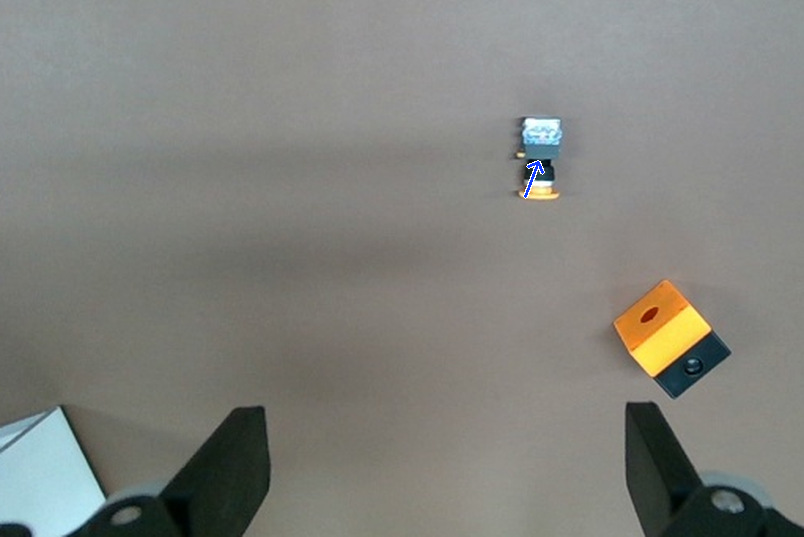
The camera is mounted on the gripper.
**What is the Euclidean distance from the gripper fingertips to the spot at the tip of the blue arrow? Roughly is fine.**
436 mm

